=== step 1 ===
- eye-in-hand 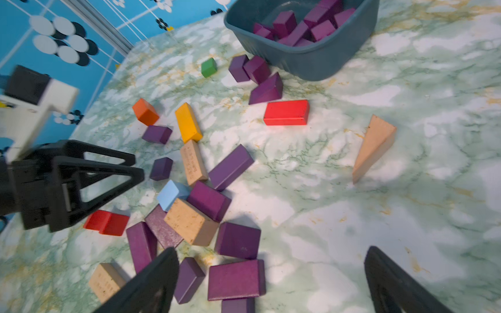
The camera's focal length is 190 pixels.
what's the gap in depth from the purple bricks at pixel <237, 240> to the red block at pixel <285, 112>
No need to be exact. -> 45 millimeters
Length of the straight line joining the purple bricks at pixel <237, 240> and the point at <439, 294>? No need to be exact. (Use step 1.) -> 170 millimeters
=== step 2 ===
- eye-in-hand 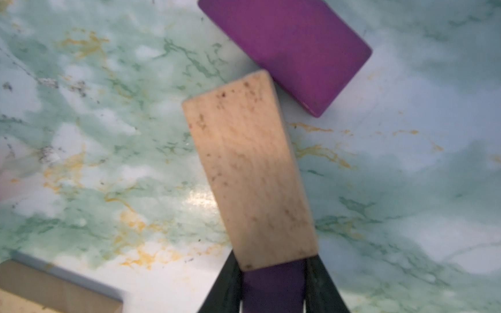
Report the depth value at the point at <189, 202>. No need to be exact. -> 106 millimeters
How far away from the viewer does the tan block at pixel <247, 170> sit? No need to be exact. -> 68 millimeters
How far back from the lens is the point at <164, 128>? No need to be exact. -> 100 millimeters
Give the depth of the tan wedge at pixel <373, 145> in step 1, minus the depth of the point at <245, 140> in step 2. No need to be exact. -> 106 millimeters
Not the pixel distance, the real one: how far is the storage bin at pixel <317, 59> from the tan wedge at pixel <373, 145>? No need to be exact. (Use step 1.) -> 122 millimeters
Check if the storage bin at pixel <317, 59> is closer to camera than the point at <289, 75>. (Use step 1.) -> yes
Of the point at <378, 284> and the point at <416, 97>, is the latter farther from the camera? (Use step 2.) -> no
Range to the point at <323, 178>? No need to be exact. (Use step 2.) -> 92 millimeters
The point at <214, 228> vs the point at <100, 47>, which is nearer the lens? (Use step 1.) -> the point at <214, 228>
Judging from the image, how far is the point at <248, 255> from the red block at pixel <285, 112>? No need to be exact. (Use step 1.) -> 165 millimeters
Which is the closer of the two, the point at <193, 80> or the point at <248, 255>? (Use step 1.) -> the point at <248, 255>
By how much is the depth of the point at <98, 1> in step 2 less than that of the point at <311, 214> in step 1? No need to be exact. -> 108 millimeters
